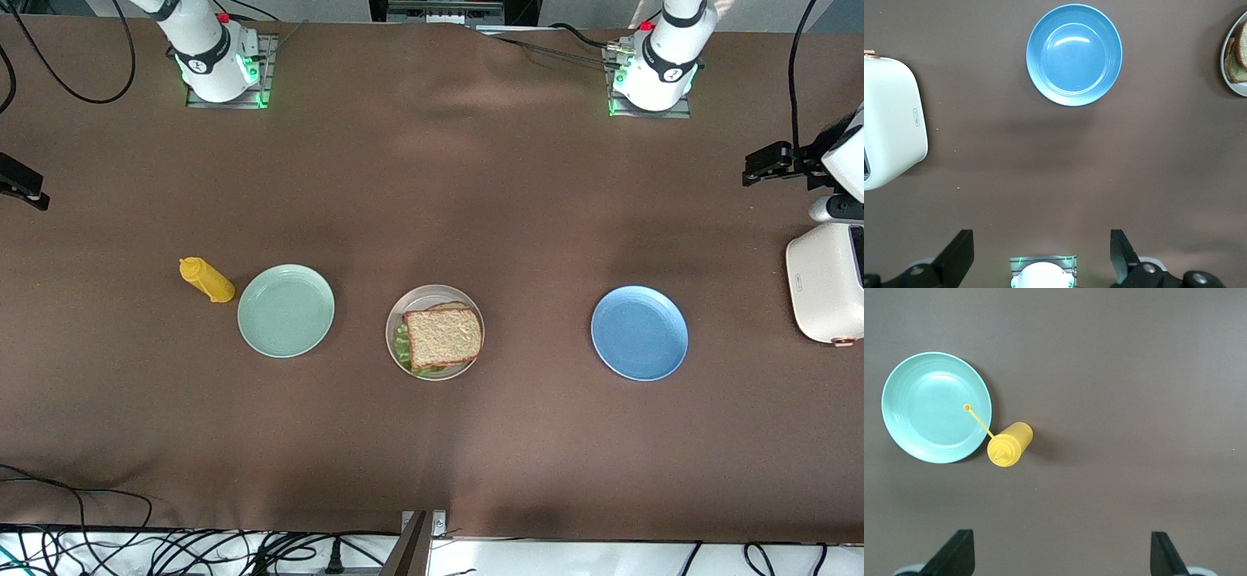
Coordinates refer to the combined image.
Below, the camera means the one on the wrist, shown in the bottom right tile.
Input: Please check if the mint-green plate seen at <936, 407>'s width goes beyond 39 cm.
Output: no
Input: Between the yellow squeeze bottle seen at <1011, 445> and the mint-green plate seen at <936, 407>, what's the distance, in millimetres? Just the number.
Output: 232
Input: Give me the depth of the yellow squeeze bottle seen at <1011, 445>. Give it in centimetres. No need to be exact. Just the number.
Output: 41
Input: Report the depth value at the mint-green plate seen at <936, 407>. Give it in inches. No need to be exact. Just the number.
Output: 22
